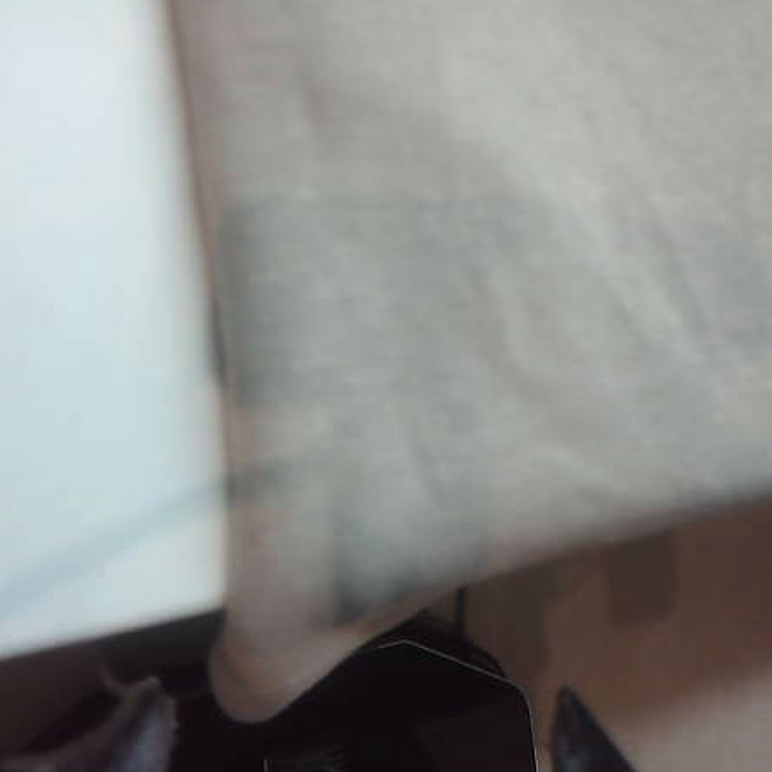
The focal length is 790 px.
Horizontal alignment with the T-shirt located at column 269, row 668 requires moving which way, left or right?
The answer is left.
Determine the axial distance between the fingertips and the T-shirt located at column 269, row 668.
1.2 cm along the approach axis.
